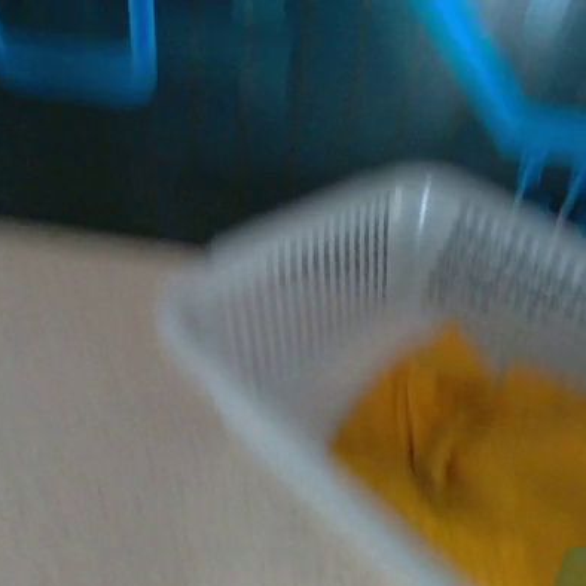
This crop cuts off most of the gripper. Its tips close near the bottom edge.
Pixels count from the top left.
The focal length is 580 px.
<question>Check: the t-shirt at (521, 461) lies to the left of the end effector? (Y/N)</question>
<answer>N</answer>
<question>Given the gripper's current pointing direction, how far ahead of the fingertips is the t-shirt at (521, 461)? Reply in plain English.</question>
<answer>The axial distance from the jaws to the t-shirt at (521, 461) is 19.3 centimetres.</answer>
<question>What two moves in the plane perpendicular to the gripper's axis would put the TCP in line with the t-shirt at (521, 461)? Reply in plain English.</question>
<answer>The alignment correction needed for the t-shirt at (521, 461) in the gripper frame is 14.3 centimetres right and 11.6 centimetres down.</answer>
